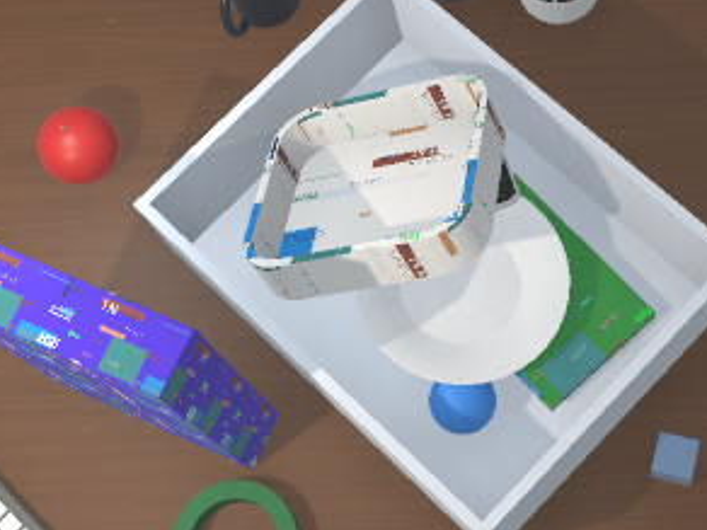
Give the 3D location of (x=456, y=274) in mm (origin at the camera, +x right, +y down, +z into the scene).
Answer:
(88, 8, 1194)

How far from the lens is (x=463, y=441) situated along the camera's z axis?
3.901ft

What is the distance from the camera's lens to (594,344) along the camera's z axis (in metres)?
1.179

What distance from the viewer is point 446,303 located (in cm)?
118.6

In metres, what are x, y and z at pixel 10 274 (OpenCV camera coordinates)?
(-0.237, 0.007, 0.994)

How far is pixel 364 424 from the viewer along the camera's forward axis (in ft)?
3.567

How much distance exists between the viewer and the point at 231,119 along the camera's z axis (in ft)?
3.891

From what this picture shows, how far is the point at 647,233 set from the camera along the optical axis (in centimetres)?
119.1

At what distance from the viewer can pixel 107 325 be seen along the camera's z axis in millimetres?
971

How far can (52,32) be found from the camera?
137.9 centimetres

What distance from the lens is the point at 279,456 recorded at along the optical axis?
121.4 cm
